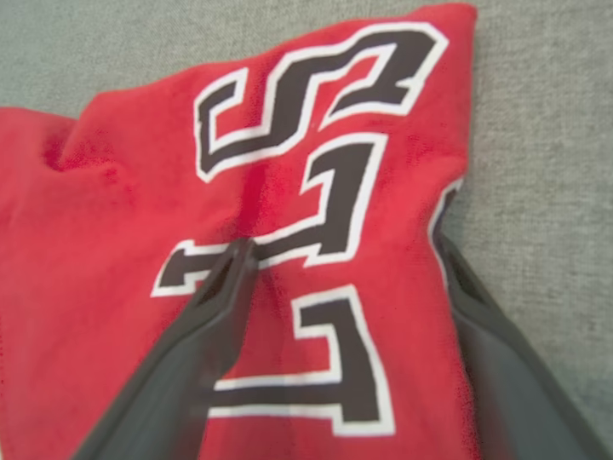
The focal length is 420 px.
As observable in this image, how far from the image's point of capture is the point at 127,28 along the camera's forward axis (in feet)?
0.60

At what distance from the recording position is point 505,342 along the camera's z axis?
0.231 ft

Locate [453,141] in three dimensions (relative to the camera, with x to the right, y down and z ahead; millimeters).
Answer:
(32, -19, 89)

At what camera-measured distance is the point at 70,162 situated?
0.429ft

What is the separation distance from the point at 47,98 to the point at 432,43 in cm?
19.1

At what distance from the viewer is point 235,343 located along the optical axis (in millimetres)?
87

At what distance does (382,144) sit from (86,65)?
169mm

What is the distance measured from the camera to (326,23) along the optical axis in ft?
0.42

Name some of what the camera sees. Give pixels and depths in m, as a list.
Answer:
- jersey (120, 206): 0.123 m

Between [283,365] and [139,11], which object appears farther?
[139,11]

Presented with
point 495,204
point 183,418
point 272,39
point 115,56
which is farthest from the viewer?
point 115,56

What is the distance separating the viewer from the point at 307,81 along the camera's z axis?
0.10 m

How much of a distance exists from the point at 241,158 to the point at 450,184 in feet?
0.16

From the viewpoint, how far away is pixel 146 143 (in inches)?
4.68

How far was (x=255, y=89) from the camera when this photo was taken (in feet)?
0.33

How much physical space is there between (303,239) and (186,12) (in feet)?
0.41

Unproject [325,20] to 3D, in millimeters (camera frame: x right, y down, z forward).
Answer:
(6, -65, 128)

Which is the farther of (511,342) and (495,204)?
(495,204)
